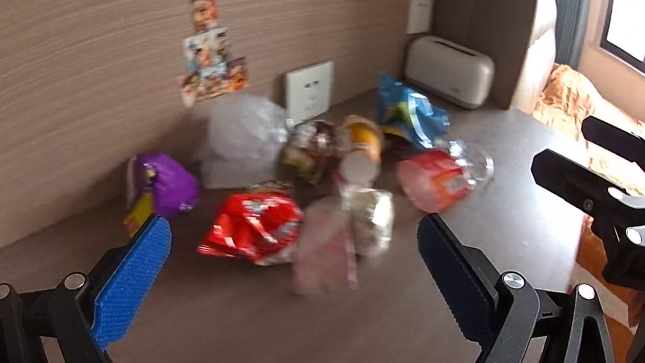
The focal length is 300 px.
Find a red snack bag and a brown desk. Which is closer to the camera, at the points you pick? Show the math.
Red snack bag: at (253, 228), depth ≈ 22.9 cm
Brown desk: at (241, 348), depth ≈ 19.0 cm
Comparison: 19.0 < 22.9
Closer: brown desk
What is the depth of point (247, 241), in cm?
22.9
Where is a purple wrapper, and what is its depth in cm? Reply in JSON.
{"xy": [167, 183], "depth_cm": 24.9}
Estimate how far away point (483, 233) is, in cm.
27.4
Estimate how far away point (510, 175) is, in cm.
35.0
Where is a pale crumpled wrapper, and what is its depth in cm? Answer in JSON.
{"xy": [340, 235], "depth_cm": 24.7}
